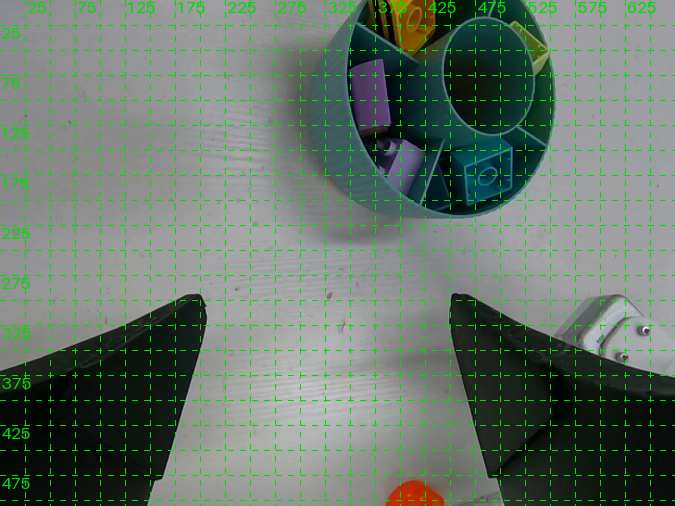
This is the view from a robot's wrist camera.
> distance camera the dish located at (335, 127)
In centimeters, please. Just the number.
23.3
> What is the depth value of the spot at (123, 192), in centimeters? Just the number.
26.3
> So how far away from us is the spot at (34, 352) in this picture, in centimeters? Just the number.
25.1
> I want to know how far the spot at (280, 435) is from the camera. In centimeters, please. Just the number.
31.3
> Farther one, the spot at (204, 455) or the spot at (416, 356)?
spot at (416, 356)
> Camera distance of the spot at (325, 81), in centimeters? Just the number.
23.8
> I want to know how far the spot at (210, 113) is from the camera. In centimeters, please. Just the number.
27.9
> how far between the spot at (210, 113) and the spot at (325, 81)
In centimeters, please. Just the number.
8.9
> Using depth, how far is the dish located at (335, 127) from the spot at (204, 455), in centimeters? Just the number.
24.4
